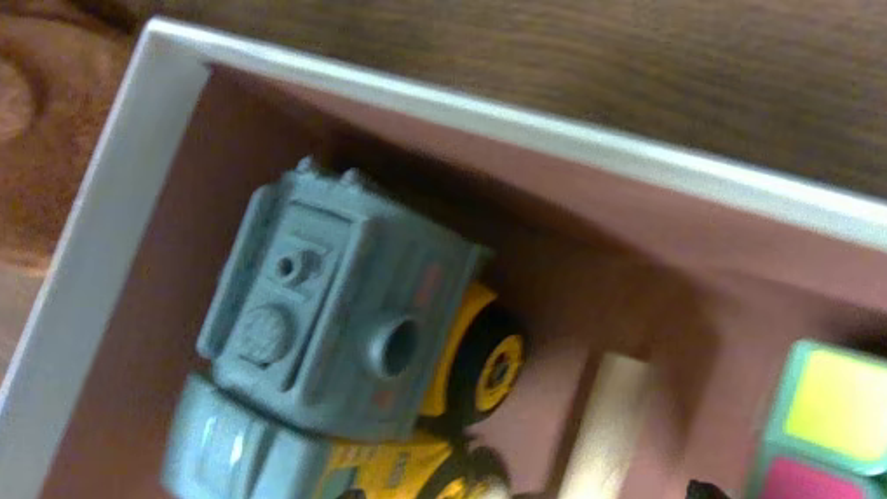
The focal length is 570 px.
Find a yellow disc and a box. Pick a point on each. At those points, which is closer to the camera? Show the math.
Yellow disc: at (507, 356), depth ~ 15.7 cm
Box: at (875, 269), depth ~ 8.1 cm
Comparison: 8.1 < 15.7
Closer: box
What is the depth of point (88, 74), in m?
0.175
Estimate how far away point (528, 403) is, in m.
0.170
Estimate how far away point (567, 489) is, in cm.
16.0
